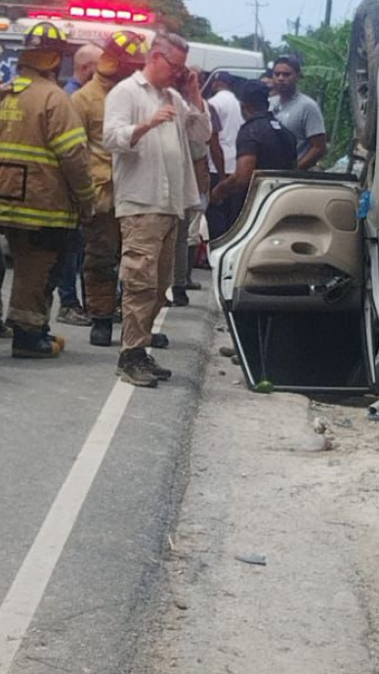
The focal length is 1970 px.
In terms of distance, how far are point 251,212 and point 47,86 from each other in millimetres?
1416

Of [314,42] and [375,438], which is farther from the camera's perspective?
[314,42]

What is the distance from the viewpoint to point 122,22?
55.5ft

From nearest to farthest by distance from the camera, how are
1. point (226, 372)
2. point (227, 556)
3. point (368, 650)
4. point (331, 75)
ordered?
point (368, 650) → point (227, 556) → point (226, 372) → point (331, 75)

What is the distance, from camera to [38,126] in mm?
10907

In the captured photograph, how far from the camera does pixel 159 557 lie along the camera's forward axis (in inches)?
267

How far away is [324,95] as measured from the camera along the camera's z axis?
4225 cm

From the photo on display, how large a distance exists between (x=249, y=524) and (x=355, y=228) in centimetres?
315

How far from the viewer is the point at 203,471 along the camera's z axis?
8519 millimetres

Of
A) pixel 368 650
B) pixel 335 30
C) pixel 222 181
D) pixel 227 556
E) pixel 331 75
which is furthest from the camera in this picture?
pixel 335 30

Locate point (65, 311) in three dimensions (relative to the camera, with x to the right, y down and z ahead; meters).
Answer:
(-0.85, -0.17, 13.45)

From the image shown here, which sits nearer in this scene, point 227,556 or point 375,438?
point 227,556

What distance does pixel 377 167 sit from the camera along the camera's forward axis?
978cm

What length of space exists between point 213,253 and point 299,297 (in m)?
0.70

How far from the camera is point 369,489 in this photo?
8.14 meters

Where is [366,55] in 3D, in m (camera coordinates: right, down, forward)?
(1.08, -1.71, 12.01)

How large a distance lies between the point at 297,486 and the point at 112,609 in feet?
7.63

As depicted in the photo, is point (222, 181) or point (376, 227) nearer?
point (376, 227)

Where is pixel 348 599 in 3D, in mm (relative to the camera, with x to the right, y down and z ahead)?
(512, 844, 6359)

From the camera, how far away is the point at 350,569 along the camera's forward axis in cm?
677

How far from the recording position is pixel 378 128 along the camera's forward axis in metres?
9.70

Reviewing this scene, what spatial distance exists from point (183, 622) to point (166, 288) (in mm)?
5037

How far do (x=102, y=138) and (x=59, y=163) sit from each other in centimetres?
101
